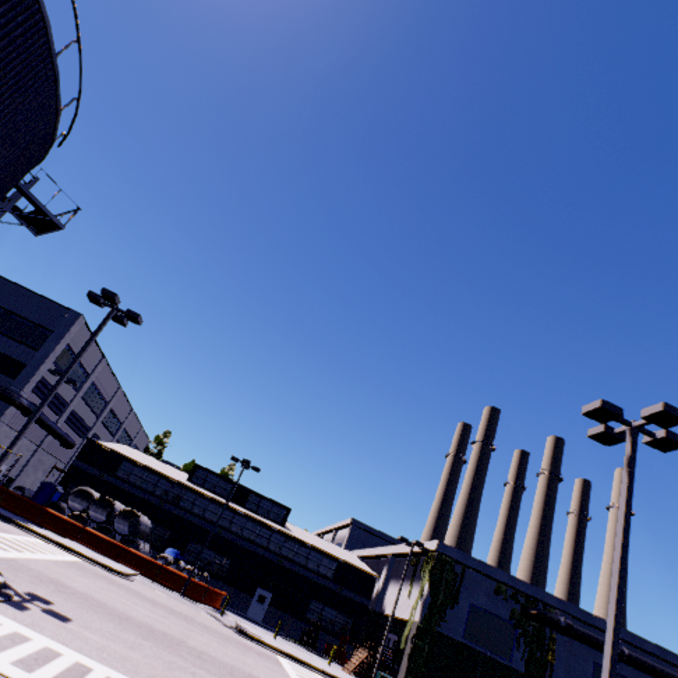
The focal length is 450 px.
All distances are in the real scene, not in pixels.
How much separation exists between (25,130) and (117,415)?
45.4 meters

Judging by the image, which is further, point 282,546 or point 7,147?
point 282,546

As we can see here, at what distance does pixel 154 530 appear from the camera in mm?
37053

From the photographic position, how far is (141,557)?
2838cm

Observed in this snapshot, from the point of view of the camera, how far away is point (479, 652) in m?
30.7

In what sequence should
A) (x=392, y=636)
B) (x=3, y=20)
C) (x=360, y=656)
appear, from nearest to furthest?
1. (x=3, y=20)
2. (x=360, y=656)
3. (x=392, y=636)

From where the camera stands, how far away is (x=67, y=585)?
48.3 ft

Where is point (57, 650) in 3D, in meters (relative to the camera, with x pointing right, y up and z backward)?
(-5.83, -6.46, -8.14)

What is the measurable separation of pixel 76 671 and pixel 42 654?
73cm

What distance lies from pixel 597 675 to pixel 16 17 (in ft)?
155

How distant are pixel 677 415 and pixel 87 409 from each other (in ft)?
153

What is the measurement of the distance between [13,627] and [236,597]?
34576 millimetres

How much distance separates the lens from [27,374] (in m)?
31.4

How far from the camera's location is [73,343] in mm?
35531

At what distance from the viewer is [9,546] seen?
16.6 m

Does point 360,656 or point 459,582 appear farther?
point 459,582

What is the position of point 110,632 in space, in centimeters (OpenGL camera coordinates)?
(-651, -837, -1138)

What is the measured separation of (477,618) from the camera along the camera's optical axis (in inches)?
1270

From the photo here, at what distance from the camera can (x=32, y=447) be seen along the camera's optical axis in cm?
3551

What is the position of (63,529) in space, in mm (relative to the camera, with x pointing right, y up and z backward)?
(-19078, -13180, -27958)

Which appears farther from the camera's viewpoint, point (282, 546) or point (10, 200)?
point (282, 546)

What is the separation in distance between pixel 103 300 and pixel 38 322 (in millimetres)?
20828

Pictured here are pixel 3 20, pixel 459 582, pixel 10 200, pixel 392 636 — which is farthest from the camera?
pixel 392 636
